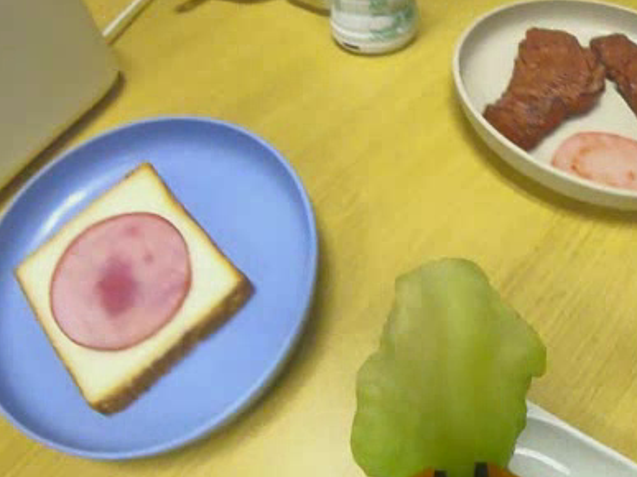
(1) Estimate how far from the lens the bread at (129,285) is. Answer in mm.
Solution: about 254 mm
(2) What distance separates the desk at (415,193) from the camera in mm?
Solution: about 289 mm
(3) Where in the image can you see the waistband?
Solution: not visible
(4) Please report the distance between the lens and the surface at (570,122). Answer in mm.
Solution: about 295 mm
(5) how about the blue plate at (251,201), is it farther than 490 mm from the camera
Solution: nope
